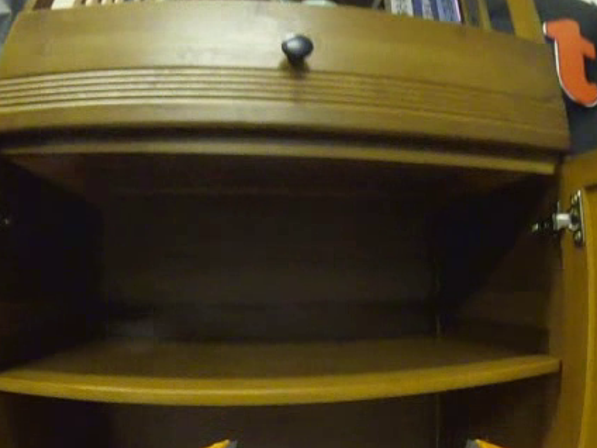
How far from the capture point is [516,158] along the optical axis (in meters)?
0.35

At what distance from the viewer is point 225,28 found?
12.79 inches

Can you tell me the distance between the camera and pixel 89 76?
1.006ft

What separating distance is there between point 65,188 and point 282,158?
0.29 meters

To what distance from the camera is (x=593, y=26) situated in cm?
91.5

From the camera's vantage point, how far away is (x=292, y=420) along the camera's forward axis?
63.0cm

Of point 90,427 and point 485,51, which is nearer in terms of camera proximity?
point 485,51

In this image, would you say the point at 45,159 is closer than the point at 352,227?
Yes

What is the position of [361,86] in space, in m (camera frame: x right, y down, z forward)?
(0.045, -0.119, 0.326)

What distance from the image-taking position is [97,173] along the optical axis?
0.40 meters

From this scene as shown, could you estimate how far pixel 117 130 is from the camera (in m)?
0.31

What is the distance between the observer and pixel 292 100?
31.8cm

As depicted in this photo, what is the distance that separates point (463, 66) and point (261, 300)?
44.9cm

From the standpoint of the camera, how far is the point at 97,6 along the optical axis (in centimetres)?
32.0

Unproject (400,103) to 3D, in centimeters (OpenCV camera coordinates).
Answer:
(7.6, -10.6, 32.8)

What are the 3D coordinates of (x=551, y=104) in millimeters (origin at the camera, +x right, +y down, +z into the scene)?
(225, -127, 349)

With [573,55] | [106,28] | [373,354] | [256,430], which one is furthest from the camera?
[573,55]

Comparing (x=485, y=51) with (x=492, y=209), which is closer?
(x=485, y=51)

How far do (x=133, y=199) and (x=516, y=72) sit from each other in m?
0.55

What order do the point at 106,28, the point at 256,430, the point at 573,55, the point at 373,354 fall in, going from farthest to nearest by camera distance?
the point at 573,55 > the point at 256,430 > the point at 373,354 > the point at 106,28

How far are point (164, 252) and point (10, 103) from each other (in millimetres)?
383

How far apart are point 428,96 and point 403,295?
389mm

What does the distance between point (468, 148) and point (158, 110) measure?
24.1cm
